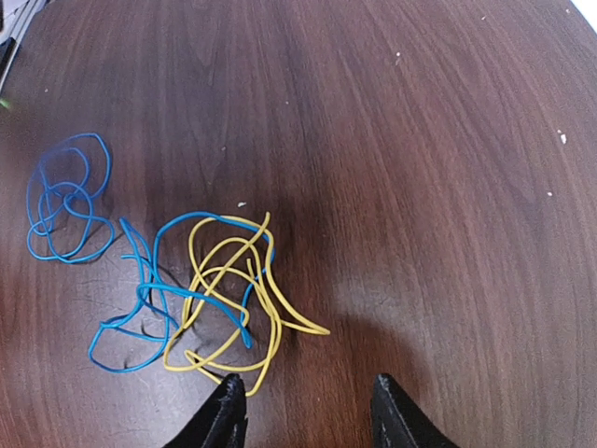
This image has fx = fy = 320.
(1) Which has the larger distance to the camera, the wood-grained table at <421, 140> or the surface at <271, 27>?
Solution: surface at <271, 27>
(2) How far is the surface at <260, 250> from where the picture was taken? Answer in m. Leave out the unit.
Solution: 0.169
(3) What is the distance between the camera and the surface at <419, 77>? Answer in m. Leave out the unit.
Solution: 0.193
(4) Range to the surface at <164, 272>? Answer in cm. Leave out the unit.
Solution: 16.9
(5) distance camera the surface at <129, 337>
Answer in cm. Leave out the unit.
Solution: 16.0
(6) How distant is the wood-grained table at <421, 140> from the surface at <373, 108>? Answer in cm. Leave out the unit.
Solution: 3.6
